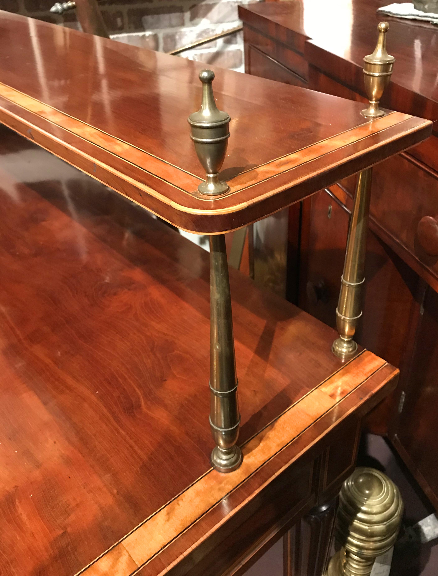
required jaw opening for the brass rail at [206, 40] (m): 0.014
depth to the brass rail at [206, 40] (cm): 182.0
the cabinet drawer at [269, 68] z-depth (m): 1.554
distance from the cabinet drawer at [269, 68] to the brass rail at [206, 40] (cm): 33.6
